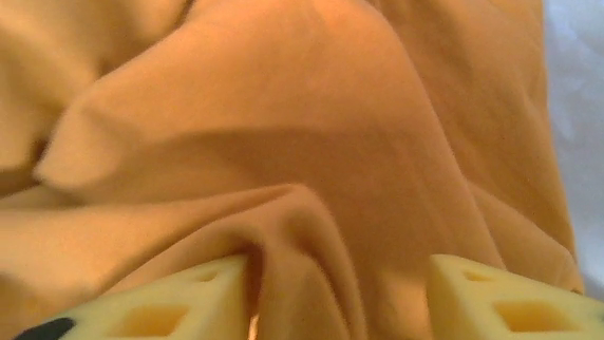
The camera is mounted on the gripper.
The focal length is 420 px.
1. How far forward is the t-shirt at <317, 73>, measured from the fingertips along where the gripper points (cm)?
5.1 cm
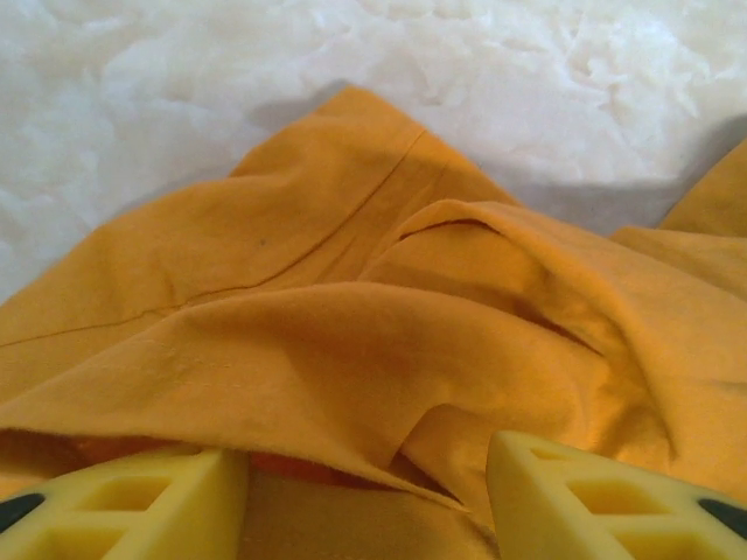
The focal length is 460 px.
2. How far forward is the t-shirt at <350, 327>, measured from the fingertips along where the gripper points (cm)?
2.6 cm
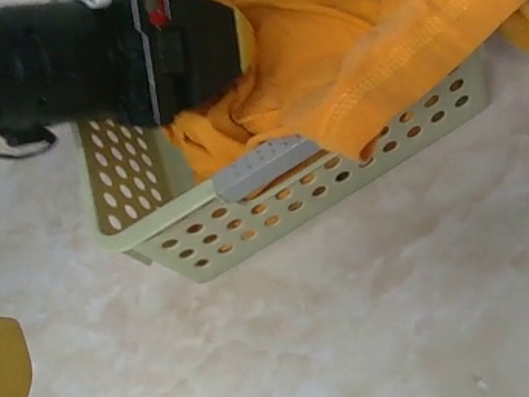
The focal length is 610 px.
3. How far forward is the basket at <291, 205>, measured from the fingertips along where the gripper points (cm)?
19.9 cm
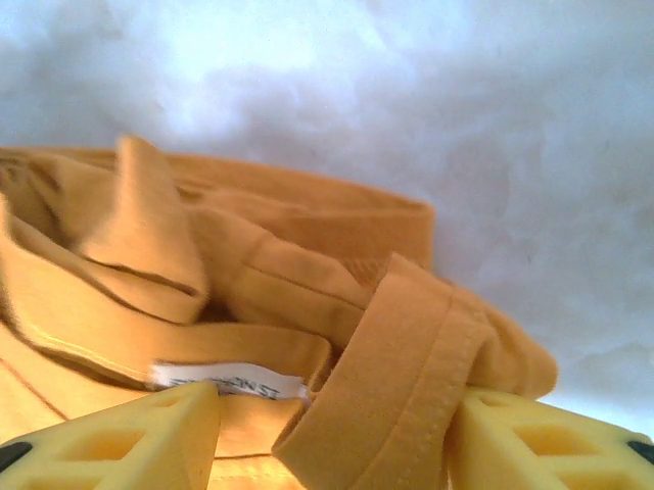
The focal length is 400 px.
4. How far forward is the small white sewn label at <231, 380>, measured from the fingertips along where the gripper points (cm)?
0.6 cm
